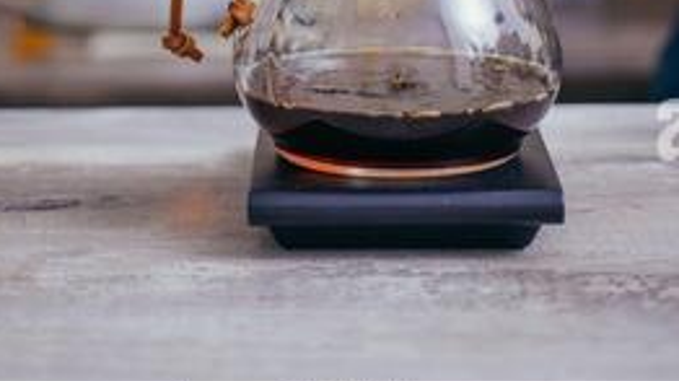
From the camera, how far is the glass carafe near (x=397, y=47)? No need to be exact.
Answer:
100cm
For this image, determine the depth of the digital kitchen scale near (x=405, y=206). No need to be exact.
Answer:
97cm
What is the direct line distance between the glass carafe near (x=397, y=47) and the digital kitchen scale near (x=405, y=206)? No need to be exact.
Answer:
7cm
